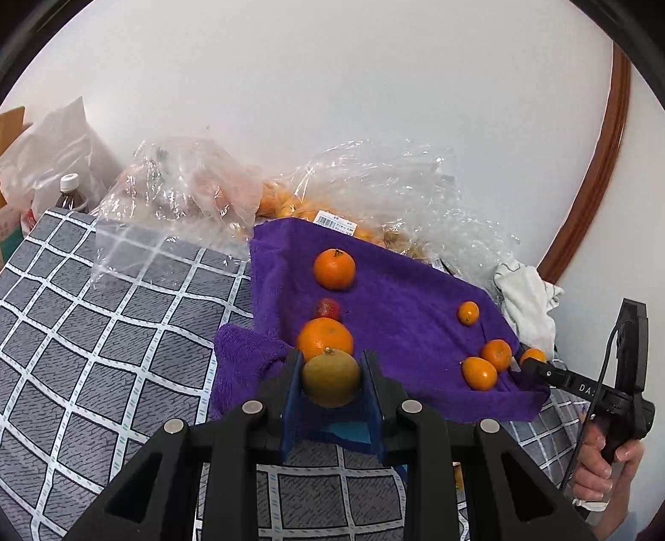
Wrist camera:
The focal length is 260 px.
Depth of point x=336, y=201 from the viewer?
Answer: 38.3 cm.
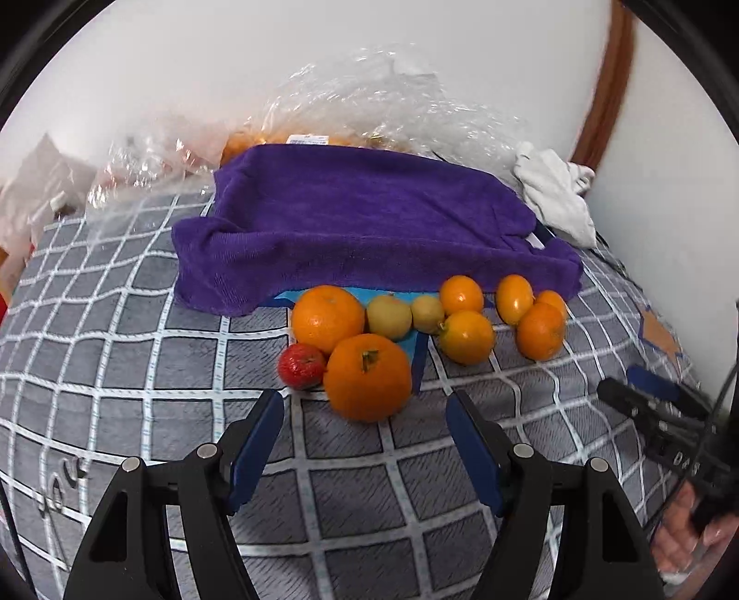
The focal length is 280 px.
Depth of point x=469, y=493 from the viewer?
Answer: 11.5 cm.
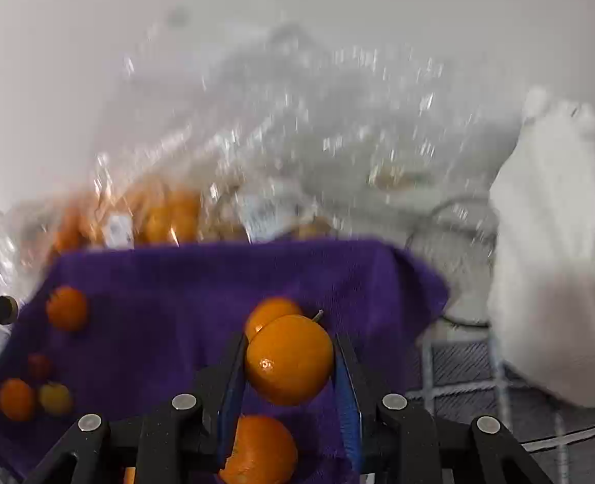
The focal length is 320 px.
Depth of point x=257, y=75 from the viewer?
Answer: 27.2 cm.
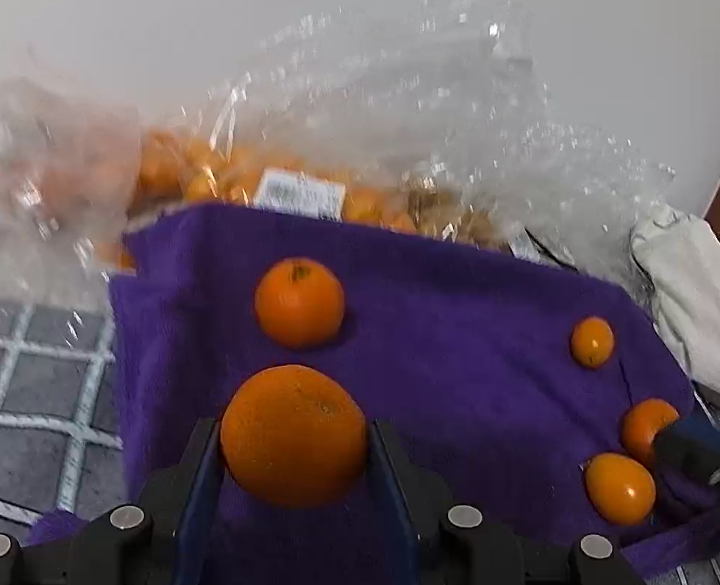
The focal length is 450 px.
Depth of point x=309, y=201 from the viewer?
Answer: 29.2 cm.
